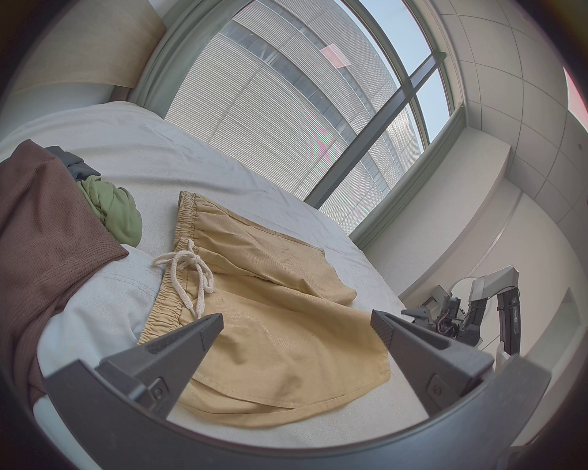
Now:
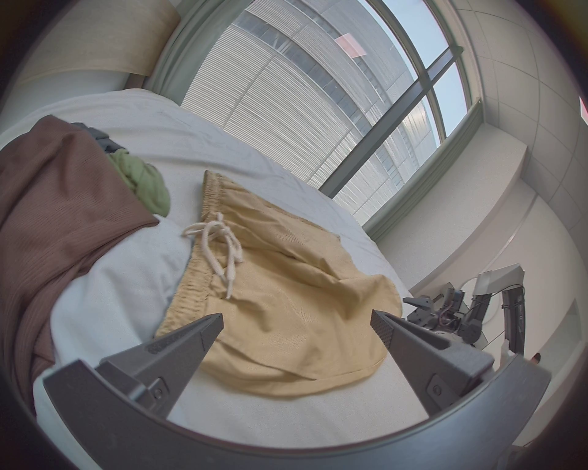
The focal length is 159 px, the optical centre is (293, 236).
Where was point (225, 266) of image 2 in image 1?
[195, 298]
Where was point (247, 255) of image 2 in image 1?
[220, 283]
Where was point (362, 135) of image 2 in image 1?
[347, 144]
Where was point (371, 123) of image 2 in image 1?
[356, 132]
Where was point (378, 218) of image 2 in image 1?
[366, 226]
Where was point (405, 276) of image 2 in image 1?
[394, 283]
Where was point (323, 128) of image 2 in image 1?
[308, 139]
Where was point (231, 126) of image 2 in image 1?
[218, 137]
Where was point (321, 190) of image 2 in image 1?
[306, 201]
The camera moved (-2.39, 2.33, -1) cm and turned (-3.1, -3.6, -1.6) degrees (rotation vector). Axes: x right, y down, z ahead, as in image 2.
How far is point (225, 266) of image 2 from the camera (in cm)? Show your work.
Same point in image 1: (195, 298)
Lens distortion: too large to triangulate
Estimated depth ≈ 17.7 cm
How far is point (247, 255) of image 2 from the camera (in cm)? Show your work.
Same point in image 1: (220, 283)
Lens distortion: too large to triangulate
Estimated depth ≈ 22.1 cm
